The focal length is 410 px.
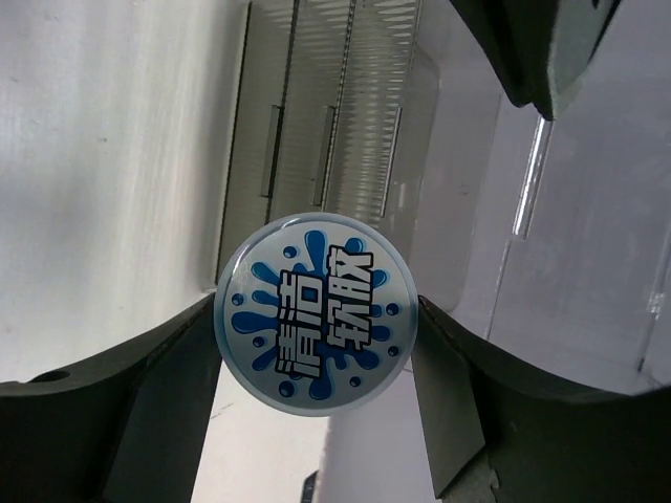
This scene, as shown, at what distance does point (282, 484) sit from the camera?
0.529 metres

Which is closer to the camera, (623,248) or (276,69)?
(276,69)

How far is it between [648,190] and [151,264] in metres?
0.406

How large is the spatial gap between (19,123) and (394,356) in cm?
24.0

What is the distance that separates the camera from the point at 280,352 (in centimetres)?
12.2

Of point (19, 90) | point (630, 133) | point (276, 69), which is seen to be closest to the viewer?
point (19, 90)

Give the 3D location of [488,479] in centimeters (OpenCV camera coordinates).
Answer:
(2.8, 4.0, 7.4)

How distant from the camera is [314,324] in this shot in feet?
0.403

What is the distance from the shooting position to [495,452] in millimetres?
69

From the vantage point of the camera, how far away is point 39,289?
249 millimetres

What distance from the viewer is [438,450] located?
105 millimetres

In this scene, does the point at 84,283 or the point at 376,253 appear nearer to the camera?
the point at 376,253

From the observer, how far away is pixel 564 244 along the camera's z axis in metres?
0.370

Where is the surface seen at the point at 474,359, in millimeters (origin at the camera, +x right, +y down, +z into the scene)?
(30, 22, 87)

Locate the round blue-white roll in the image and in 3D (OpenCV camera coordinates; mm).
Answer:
(317,315), at (-6, 17, 123)

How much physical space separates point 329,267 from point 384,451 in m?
0.530

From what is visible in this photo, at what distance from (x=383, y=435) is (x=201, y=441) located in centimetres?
51.3

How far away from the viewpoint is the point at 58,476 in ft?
0.200
